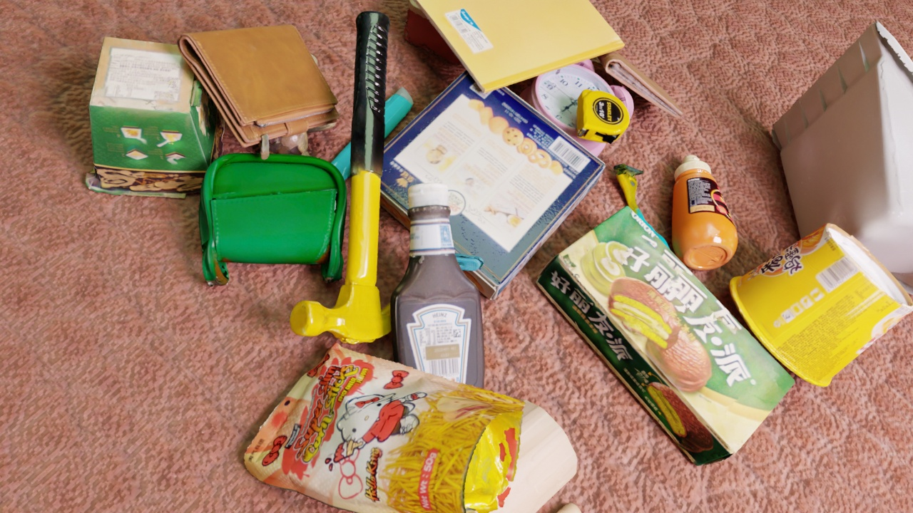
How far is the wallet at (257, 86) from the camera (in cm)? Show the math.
Edges: (180, 36), (335, 123)
True size ≈ 16.2 cm
Size in pixels = √((335 − 180)² + (123 − 36)²) = 178 px
Focal length ≈ 650 px
Distance = focal length × true size / size in pixels = 650 × 16.2 / 178 = 59.2 cm
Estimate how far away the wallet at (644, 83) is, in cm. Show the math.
Edges: (603, 55), (680, 117)
True size ≈ 12.0 cm
Size in pixels = √((680 − 603)² + (117 − 55)²) = 99 px
Distance = focal length × true size / size in pixels = 650 × 12.0 / 99 = 78.8 cm
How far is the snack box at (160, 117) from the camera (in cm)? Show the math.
Edges: (152, 42), (152, 195)
True size ≈ 14.0 cm
Size in pixels = 195 − 42 = 153 px
Distance = focal length × true size / size in pixels = 650 × 14.0 / 153 = 59.5 cm
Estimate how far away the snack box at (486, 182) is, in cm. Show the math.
Edges: (414, 117), (550, 235)
True size ≈ 18.5 cm
Size in pixels = √((550 − 414)² + (235 − 117)²) = 180 px
Distance = focal length × true size / size in pixels = 650 × 18.5 / 180 = 66.8 cm
